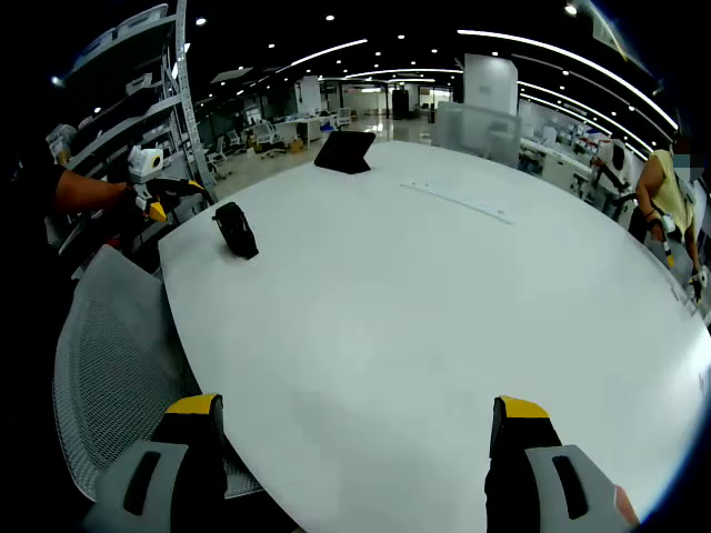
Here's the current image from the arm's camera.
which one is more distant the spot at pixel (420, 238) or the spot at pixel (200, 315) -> the spot at pixel (420, 238)
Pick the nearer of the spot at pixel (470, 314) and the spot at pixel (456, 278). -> the spot at pixel (470, 314)
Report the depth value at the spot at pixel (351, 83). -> about 4298 millimetres
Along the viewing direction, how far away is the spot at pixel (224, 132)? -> about 3876 millimetres
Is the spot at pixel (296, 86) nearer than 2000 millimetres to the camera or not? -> no
